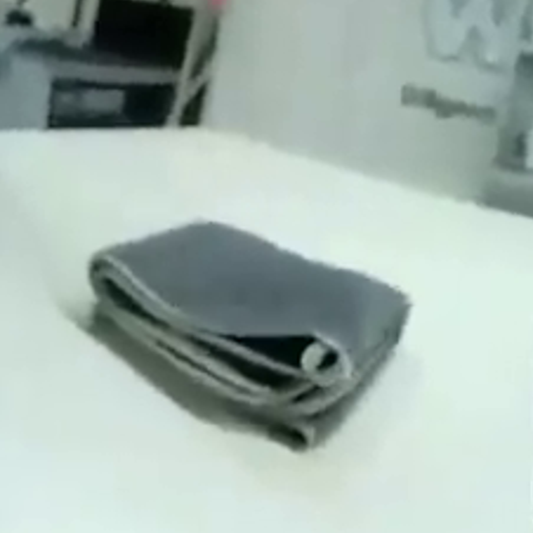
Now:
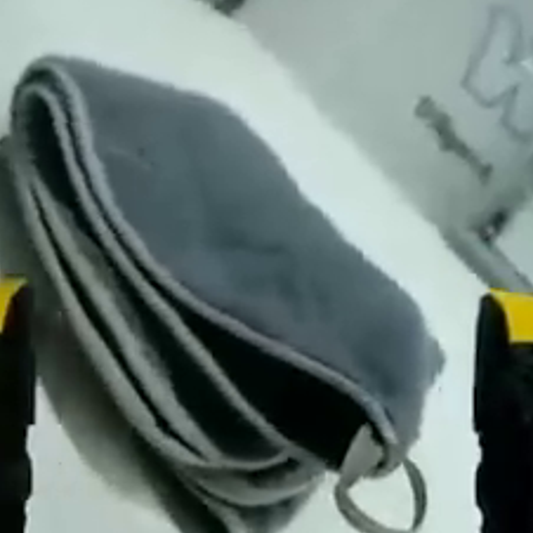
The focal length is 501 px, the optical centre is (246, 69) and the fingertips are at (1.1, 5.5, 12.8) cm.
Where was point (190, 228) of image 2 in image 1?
[217, 297]
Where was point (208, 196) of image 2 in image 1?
[221, 277]
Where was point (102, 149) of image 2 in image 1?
[151, 285]
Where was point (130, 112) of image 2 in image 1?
[157, 257]
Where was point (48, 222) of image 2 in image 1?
[141, 329]
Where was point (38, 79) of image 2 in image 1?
[99, 267]
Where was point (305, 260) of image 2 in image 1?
[286, 282]
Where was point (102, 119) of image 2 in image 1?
[143, 270]
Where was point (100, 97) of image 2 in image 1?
[136, 260]
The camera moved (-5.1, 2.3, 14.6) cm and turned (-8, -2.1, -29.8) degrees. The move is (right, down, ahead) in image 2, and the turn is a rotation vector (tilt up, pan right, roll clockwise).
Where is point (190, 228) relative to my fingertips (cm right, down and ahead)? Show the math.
Same point in image 1: (217, 297)
Lens distortion: too large to triangulate
Estimated depth: about 17.1 cm
Right of the camera: about -2.0 cm
Down from the camera: about 5.7 cm
Offset = (right, down, depth) - fingertips = (-2.0, 5.7, 17.1) - (1.1, 5.5, 12.8) = (-3.1, 0.2, 4.3) cm
Would the fingertips close on that exact spot? no
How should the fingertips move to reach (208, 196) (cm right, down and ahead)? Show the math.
Same point in image 1: (221, 277)
Lens distortion: too large to triangulate
Estimated depth: about 18.9 cm
Right of the camera = (x - centre x) * depth / focal length = (208 - 246) * 18.9 / 501 = -1.4 cm
Down from the camera = (y - centre y) * depth / focal length = (196 - 69) * 18.9 / 501 = 4.8 cm
Offset = (right, down, depth) - fingertips = (-1.4, 4.8, 18.9) - (1.1, 5.5, 12.8) = (-2.5, -0.7, 6.1) cm
Would the fingertips close on that exact spot? no
